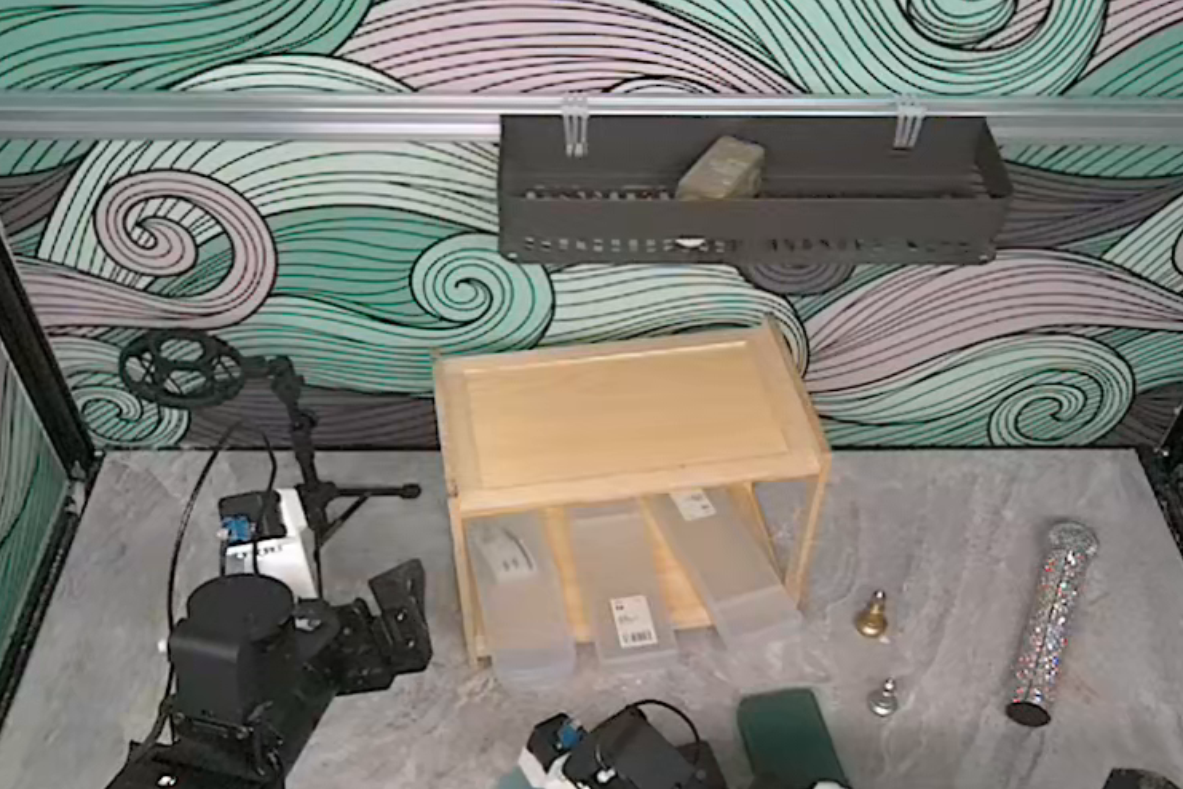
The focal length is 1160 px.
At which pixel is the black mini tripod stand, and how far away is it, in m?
(173, 366), 0.950 m
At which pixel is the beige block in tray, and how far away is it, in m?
(727, 168), 0.928 m
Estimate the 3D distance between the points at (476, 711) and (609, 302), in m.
0.42
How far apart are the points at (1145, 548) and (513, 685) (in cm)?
64.5
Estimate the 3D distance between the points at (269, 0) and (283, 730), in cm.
59.9
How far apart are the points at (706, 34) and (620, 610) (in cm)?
48.7
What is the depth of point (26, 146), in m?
1.01
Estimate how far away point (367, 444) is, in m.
1.27
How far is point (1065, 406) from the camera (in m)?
1.25
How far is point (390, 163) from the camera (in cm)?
103.1
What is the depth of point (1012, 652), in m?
1.06
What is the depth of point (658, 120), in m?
0.94
